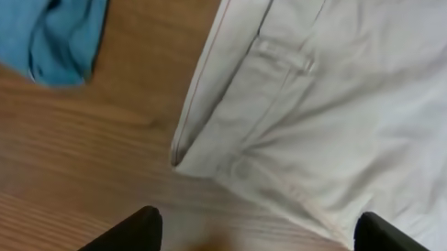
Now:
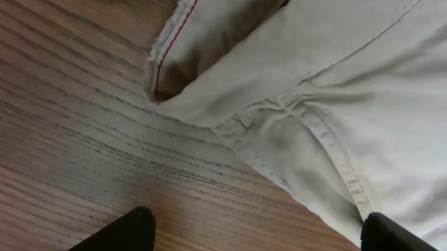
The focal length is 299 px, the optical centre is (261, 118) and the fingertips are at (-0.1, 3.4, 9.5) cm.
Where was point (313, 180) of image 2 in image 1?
[272, 194]
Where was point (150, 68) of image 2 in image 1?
[172, 153]
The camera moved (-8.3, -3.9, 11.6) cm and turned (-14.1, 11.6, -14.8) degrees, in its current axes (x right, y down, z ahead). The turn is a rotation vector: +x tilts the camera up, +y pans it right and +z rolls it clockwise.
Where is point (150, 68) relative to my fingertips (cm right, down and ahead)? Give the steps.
Match in image 1: (172, 153)
Lens distortion: small
With the camera's turn undone = (172, 153) rotated by (14.1, -11.6, 14.8) degrees = (103, 45)
Parallax in x = 103 − 150 = -47 px
Pixels from centre = 103 − 261 = -158 px
Depth = (focal length × move right − pixels from centre × move ahead) / parallax = (299 × (-8.3) − (-158) × 11.6) / (-47) = (-2481.7 − (-1832.8)) / (-47) = -648.9 / (-47) = 13.8 cm
Right of the camera = (x − centre x) × depth / focal length = (150 − 261) × 13.8 / 299 = -5.1 cm
Down from the camera = (y − centre y) × depth / focal length = (68 − 118) × 13.8 / 299 = -2.3 cm
Offset = (right, down, depth) − fingertips = (-5.1, -2.3, 13.8) − (-0.1, 3.4, 9.5) = (-5.0, -5.7, 4.3) cm
Between the fingers? no
